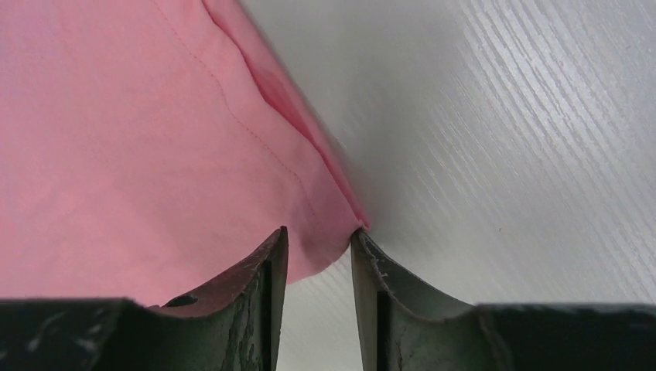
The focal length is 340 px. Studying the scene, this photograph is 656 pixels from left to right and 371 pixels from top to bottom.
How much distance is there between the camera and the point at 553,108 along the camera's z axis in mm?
111

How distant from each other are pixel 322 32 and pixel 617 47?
0.10 meters

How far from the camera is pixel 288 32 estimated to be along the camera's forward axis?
0.411 feet

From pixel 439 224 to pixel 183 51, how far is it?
12.8 cm

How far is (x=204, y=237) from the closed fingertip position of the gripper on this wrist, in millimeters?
64

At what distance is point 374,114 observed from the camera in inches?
5.04

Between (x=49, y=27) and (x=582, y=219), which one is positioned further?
(x=49, y=27)

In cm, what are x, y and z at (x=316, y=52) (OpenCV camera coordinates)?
(-0.4, -5.1, 12.5)

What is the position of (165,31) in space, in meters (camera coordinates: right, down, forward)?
(-0.068, -0.065, 0.138)

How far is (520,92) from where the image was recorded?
0.11m

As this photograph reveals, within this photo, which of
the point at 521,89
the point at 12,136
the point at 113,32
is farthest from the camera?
the point at 12,136

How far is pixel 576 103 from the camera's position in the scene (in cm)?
10.9

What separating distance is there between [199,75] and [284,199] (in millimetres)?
63

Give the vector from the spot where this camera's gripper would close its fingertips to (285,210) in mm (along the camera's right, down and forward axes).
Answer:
(-16, -10, 3)

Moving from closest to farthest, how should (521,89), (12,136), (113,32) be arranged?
(521,89), (113,32), (12,136)

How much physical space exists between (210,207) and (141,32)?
82 mm

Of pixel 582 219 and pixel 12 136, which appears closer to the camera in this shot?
pixel 582 219

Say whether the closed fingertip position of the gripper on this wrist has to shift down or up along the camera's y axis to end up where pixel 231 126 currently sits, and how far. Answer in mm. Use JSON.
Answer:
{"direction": "up", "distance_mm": 47}

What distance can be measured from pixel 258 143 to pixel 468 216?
0.299 feet

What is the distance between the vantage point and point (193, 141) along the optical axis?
0.15 m

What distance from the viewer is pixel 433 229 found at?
138mm

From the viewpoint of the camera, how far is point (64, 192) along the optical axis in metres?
0.19

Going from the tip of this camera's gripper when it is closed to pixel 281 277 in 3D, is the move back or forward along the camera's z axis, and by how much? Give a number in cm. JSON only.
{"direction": "back", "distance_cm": 4.8}

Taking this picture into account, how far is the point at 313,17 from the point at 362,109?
38 millimetres

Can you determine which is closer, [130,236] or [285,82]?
[285,82]

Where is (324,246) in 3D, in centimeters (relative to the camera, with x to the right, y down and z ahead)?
(-0.2, 2.7, 15.4)

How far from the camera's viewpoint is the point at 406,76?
0.394 ft
